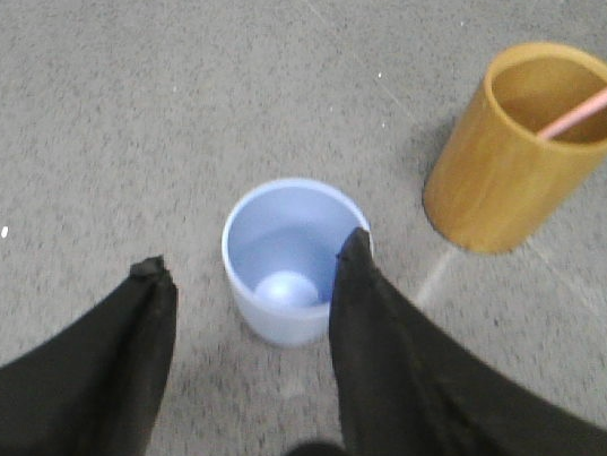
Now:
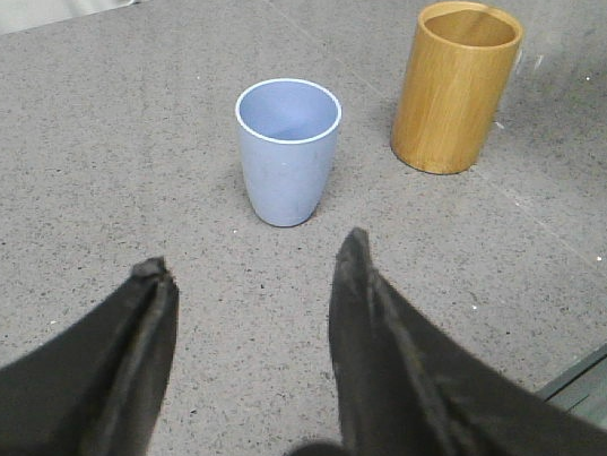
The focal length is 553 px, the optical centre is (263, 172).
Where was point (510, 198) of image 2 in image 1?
[577, 294]
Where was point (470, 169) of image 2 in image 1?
[526, 243]
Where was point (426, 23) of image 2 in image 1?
[495, 84]
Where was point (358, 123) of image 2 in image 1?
[383, 167]
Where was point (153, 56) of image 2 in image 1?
[113, 51]
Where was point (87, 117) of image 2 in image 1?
[30, 159]
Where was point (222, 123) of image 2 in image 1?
[206, 169]
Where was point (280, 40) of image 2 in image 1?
[280, 22]
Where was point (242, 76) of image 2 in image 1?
[231, 86]
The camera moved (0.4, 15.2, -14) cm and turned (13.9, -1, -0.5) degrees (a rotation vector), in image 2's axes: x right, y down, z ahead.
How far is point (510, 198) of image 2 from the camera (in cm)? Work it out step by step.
Same point in image 1: (577, 294)
Lens distortion: small
Corrected for the turn = (577, 294) rotated by (-13.9, 1, 0.5) degrees = (618, 451)
Shift in y = 451 − 198 = 253 px
Pixels from centre = 451 − 172 = 279 px
Depth = (focal length × move down − pixels from centre × move ahead) / shift = (553 × 15.2 − 279 × (-14)) / 253 = (8405.6 − (-3906)) / 253 = 12311.6 / 253 = 48.7 cm
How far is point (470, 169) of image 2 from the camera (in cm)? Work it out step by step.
Same point in image 1: (526, 243)
Lens distortion: small
Corrected for the turn = (526, 243) rotated by (-13.9, 1, 0.5) degrees = (554, 391)
Shift in y = 391 − 169 = 222 px
Pixels from centre = 391 − 172 = 219 px
Depth = (focal length × move down − pixels from centre × move ahead) / shift = (553 × 15.2 − 219 × (-14)) / 222 = (8405.6 − (-3066)) / 222 = 11471.6 / 222 = 51.7 cm
